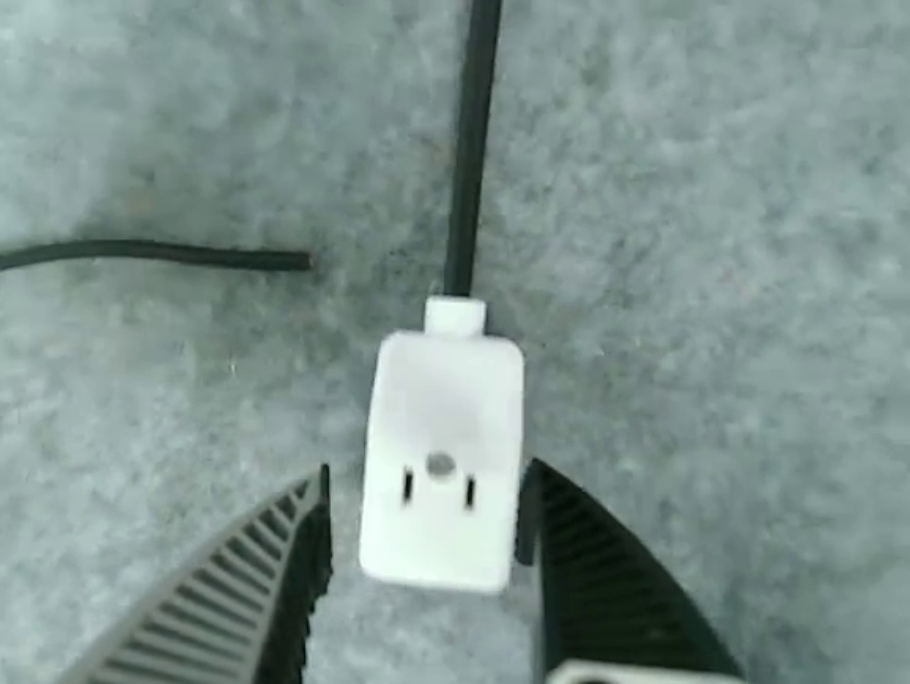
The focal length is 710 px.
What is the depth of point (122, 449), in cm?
17.3
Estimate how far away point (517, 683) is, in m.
0.173
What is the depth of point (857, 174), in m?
0.135
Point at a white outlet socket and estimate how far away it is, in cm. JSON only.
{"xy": [441, 413], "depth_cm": 13.4}
